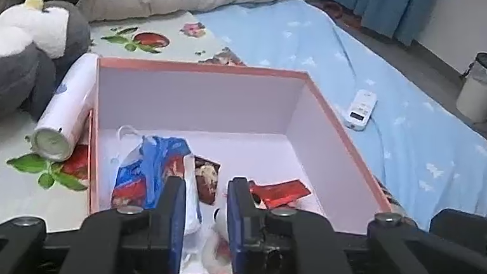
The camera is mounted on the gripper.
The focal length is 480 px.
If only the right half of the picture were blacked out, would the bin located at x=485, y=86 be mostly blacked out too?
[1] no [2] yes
[2]
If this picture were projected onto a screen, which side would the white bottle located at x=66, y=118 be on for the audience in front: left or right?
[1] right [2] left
[2]
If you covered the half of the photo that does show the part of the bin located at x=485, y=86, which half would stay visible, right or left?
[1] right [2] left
[2]
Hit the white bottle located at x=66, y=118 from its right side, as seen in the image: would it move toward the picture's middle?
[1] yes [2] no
[2]
